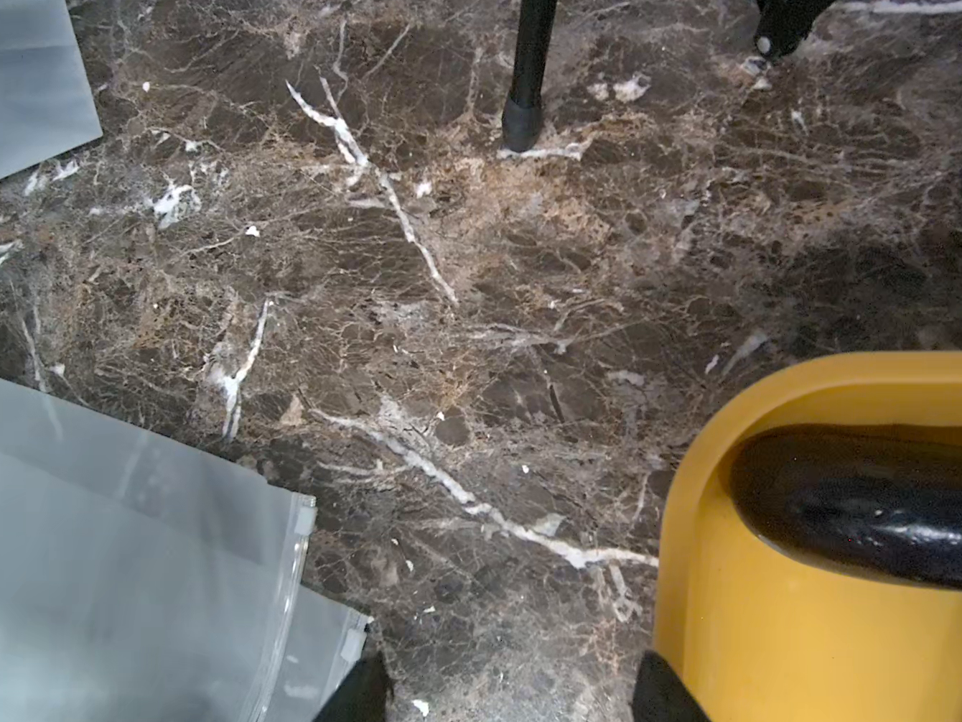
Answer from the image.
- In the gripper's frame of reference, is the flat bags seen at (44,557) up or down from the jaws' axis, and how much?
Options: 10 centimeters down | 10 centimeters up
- 10 centimeters down
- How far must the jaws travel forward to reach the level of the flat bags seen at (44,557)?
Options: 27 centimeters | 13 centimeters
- 13 centimeters
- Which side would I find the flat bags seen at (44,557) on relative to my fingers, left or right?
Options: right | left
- left
